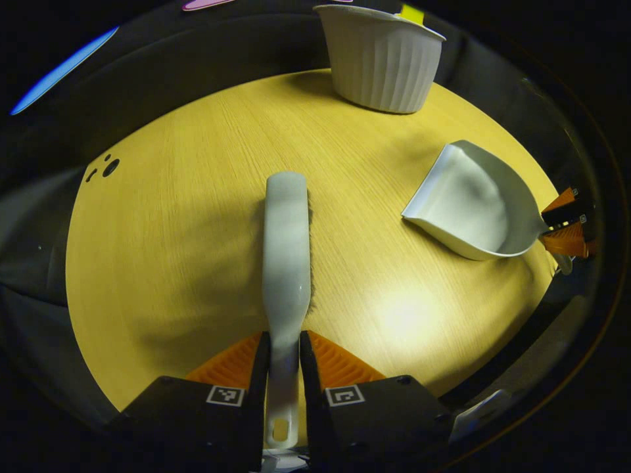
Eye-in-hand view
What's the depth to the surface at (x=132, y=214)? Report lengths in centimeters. It's about 22 cm away.
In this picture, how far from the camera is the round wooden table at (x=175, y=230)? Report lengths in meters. Estimated at 0.21 m.
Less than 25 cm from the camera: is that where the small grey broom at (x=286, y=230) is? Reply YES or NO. YES
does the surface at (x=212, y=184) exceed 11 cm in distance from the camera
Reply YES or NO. YES
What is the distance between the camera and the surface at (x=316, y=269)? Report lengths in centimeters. About 20 cm.
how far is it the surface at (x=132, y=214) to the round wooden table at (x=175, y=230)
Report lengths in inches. That's roughly 4 in.
